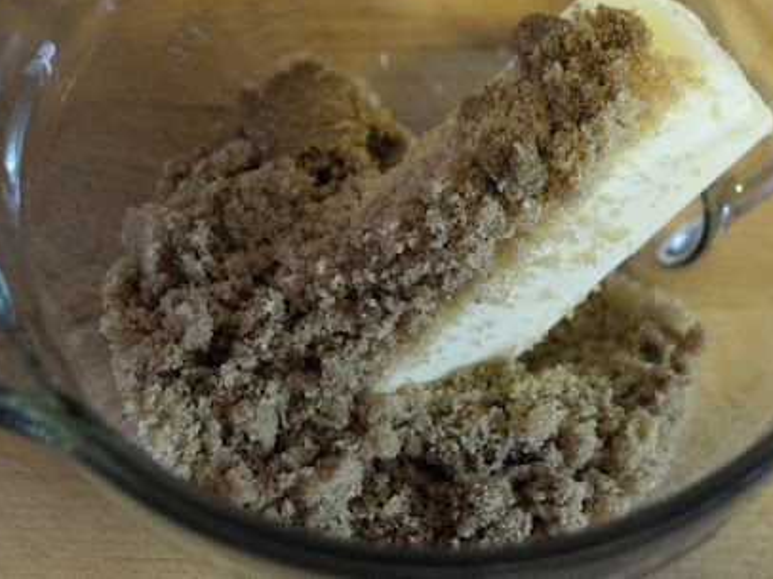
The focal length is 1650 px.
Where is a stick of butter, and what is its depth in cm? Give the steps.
Pixel: (602, 202)
Edge pixels: (389, 389), (724, 54)
Apparent size = √((724 − 389)² + (389 − 54)²) = 474 px
Physical size ≈ 8.8 cm
Distance from the camera = focal length × physical size / apparent size = 1650 × 8.8 / 474 = 30.6 cm
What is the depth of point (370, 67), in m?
0.374
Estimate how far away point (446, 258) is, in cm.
29.6
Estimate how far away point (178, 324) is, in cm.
30.4
